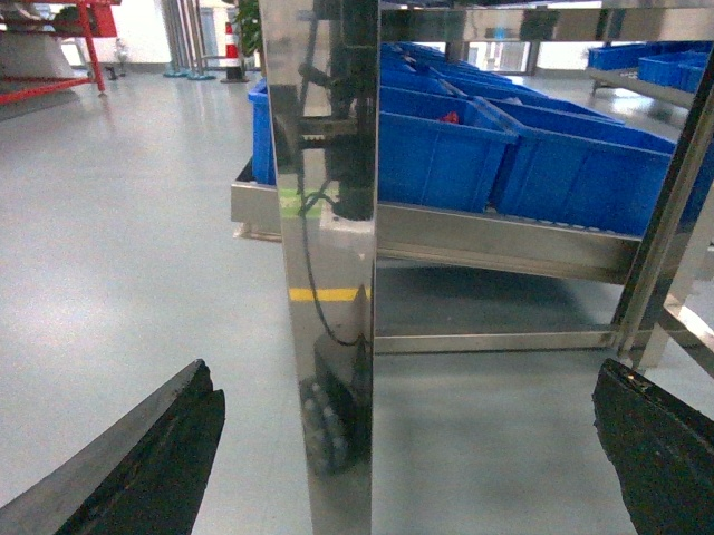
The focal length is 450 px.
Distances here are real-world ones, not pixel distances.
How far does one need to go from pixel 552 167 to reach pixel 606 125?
423 millimetres

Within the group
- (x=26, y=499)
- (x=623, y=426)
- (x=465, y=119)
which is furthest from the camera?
(x=465, y=119)

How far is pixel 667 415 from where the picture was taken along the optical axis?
0.08 m

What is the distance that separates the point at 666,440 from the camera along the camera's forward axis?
7.9 centimetres

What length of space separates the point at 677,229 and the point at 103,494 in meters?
0.91

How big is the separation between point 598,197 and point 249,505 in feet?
2.75

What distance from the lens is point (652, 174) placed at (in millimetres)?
864

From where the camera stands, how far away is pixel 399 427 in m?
0.81

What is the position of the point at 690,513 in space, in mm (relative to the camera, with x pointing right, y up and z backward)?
(55, -40, -75)

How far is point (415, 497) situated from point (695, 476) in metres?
0.69

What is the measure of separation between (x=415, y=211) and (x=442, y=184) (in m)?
0.08

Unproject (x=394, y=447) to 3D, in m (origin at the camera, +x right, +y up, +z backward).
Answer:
(0.051, -0.292, -0.770)

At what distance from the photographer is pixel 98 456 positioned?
69mm

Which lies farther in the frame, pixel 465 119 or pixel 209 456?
pixel 465 119

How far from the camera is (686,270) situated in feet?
2.53

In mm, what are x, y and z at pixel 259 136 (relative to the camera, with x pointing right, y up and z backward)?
(-189, 255, -810)

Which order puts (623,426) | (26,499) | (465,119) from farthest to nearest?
(465,119), (623,426), (26,499)

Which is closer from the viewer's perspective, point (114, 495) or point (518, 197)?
point (114, 495)

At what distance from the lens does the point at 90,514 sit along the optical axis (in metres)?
0.06

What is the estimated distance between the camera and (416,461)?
2.444 feet

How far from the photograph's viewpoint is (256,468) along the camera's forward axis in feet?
2.36

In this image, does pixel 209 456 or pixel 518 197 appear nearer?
pixel 209 456

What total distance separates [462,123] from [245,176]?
54.7 cm
